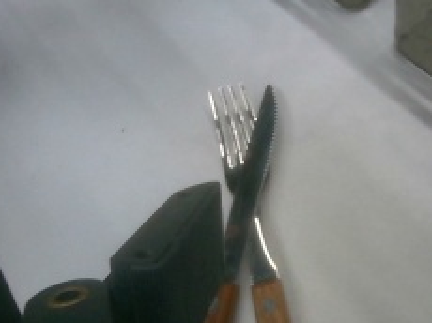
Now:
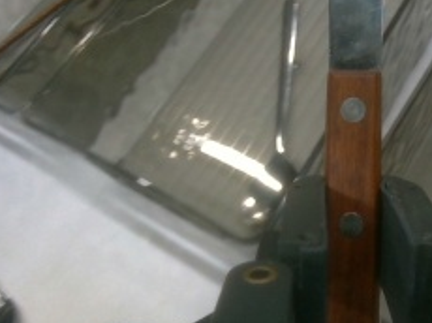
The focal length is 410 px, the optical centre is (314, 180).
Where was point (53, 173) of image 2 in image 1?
[315, 28]
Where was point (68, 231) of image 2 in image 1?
[330, 95]
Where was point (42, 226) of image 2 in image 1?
[297, 80]
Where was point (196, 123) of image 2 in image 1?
out of view
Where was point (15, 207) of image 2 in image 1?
[266, 53]
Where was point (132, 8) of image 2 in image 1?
out of view
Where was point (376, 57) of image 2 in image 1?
moved
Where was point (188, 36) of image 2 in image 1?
out of view
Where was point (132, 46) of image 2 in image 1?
out of view
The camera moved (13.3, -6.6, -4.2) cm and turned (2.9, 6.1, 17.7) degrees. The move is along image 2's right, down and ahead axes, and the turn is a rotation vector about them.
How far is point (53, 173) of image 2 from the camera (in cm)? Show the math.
In image 1: (315, 28)
Lens distortion: small
Corrected for the turn = (315, 28) rotated by (-2.9, -6.1, -17.7) degrees = (229, 63)
Shift in x = 229 − 53 = 176 px
Pixels from centre = 229 − 314 = -85 px
Depth = (focal length × move right − pixels from centre × move ahead) ÷ shift = (410 × 13.3 − (-85) × (-4.2)) ÷ 176 = (5453 − 357) ÷ 176 = 5096 ÷ 176 = 29.0 cm
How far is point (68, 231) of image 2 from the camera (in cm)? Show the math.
In image 1: (330, 95)
Lens distortion: small
Corrected for the turn = (330, 95) rotated by (-2.9, -6.1, -17.7) degrees = (264, 122)
Shift in x = 264 − 68 = 196 px
Pixels from centre = 264 − 314 = -50 px
Depth = (focal length × move right − pixels from centre × move ahead) ÷ shift = (410 × 13.3 − (-50) × (-4.2)) ÷ 196 = (5453 − 210) ÷ 196 = 5243 ÷ 196 = 26.8 cm
